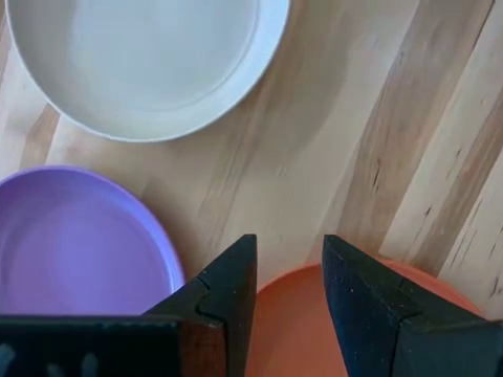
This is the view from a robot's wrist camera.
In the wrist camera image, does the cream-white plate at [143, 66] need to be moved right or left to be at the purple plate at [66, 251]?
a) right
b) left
b
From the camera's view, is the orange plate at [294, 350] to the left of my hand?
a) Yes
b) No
b
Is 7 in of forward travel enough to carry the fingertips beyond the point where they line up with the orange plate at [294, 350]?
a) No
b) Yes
b
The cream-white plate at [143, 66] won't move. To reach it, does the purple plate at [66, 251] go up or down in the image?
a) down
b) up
b
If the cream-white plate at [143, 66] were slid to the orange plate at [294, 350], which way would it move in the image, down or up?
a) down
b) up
a
